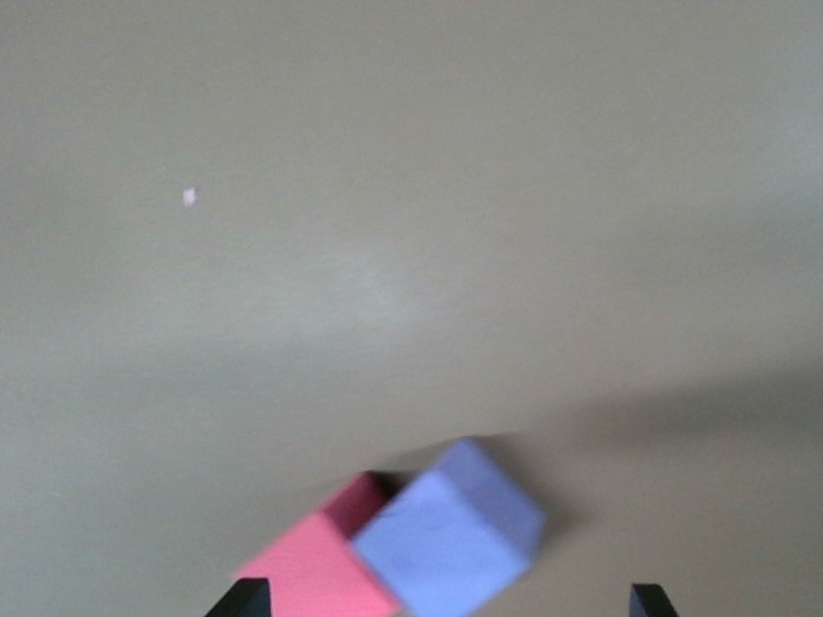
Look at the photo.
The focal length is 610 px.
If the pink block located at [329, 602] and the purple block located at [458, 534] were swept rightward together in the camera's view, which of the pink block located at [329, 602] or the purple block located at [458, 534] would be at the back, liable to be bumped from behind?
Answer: the pink block
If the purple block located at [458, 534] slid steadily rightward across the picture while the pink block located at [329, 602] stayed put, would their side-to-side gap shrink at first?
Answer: no
